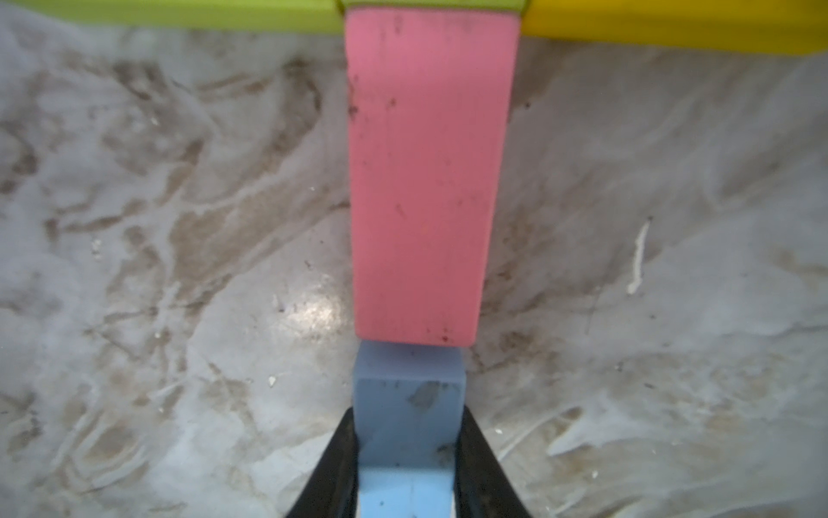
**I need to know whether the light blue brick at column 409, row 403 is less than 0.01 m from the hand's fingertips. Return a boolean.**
false

